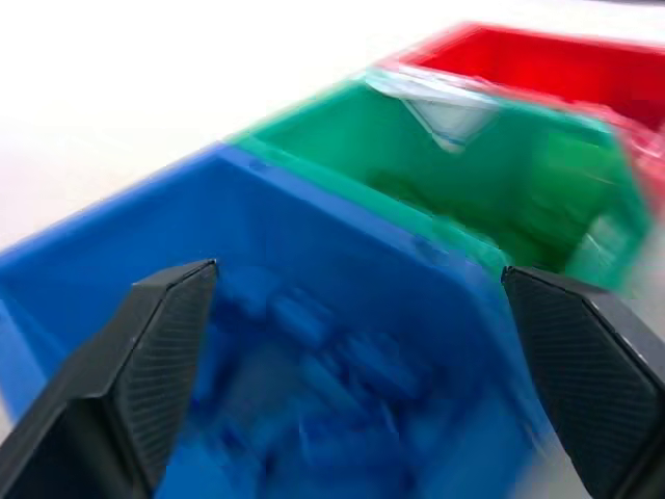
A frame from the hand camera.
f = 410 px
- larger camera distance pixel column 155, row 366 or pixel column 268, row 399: pixel column 268, row 399
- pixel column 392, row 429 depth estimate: 156 mm
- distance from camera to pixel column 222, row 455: 155 mm
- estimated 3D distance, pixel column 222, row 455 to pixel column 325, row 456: 39 mm
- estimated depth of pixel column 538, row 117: 209 mm
